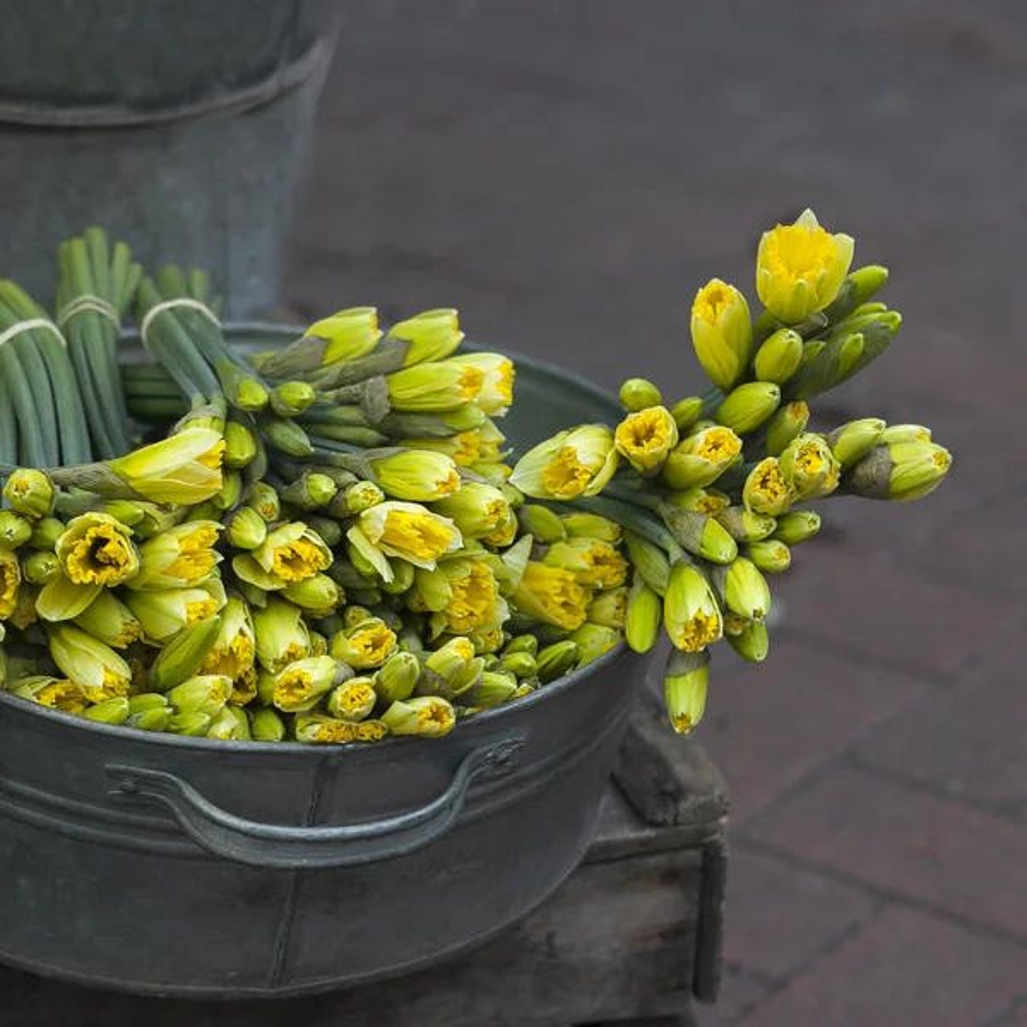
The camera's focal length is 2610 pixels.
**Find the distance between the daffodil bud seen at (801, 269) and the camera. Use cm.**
Maybe 117.0 cm.

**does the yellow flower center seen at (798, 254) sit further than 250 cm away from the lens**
no

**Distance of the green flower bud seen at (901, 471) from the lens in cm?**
That's 117.1 cm.

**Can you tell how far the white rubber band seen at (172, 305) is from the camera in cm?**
Roughly 134.0 cm.

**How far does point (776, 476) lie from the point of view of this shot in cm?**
Looks like 115.7 cm.

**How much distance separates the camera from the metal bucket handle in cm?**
Its depth is about 109.6 cm.

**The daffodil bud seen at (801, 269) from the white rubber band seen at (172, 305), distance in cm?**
That's roughly 34.9 cm.

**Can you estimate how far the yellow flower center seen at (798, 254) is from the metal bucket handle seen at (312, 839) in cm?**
33.9 cm

